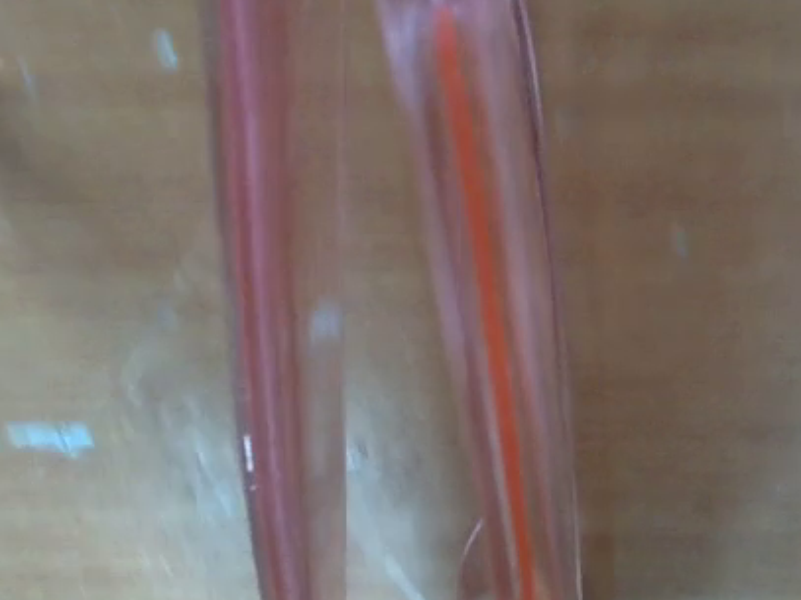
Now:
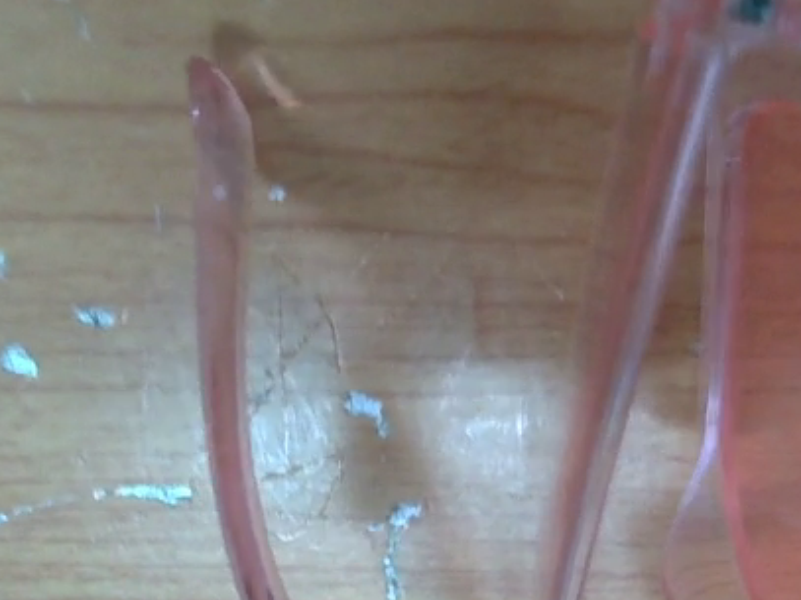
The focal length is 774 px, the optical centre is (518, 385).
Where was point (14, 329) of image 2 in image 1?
out of view
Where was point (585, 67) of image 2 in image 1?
out of view
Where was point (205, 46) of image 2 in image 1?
out of view
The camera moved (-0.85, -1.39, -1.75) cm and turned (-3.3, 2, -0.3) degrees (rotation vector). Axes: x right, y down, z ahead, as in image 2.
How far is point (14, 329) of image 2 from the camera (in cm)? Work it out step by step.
Same point in image 1: out of view, so can't triangulate
Depth by eye ≈ 9.6 cm
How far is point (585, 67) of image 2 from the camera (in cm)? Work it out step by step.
Same point in image 1: out of view, so can't triangulate
Depth by eye ≈ 7.9 cm
